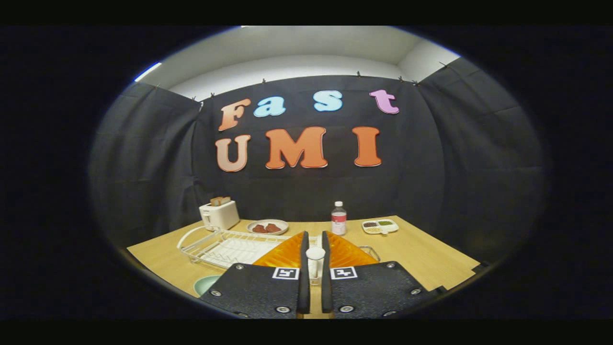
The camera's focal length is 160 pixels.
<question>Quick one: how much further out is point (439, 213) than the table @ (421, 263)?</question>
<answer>432 millimetres</answer>
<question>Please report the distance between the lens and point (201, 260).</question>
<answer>328 millimetres</answer>
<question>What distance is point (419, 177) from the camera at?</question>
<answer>756 millimetres</answer>
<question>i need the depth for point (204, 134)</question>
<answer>914 millimetres</answer>
